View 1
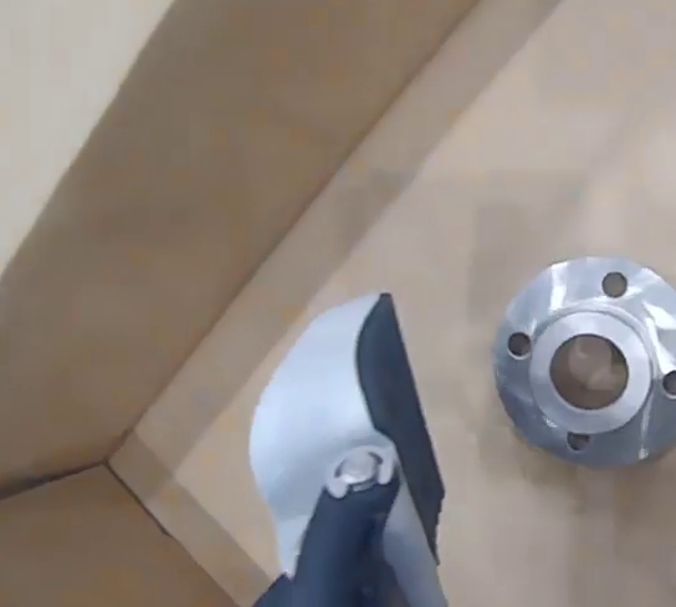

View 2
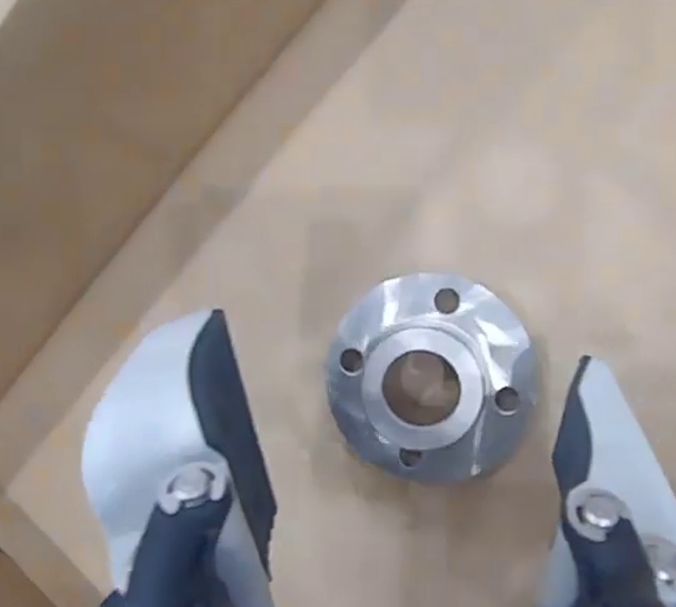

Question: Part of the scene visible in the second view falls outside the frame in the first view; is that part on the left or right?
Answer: Right

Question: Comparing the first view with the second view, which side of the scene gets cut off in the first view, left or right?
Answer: Right

